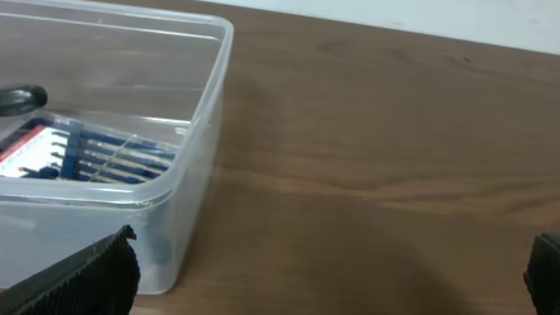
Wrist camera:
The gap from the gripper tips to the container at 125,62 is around 289 mm.
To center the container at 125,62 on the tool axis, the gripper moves 162 mm left and 22 mm down.
